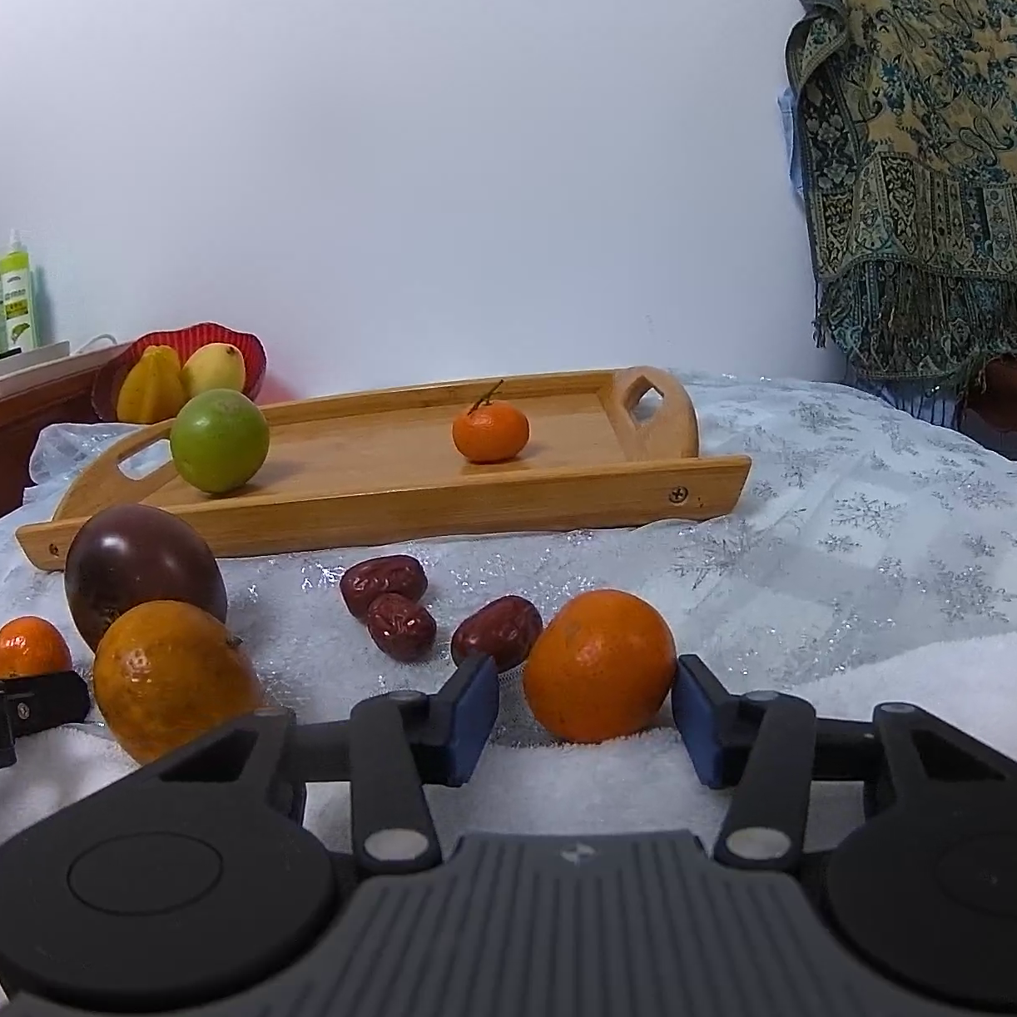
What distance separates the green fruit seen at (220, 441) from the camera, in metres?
Its depth is about 0.290 metres.
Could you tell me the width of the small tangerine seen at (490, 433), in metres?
It's about 0.039 metres across.
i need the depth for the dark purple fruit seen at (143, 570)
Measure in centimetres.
I'd estimate 16.2 centimetres.
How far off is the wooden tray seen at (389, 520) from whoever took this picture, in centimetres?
Roughly 25.0 centimetres from the viewpoint.
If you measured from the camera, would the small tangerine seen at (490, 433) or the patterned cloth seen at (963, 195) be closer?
The small tangerine is the nearer one.
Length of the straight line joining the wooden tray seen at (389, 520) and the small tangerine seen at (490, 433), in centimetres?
About 8.5 centimetres.
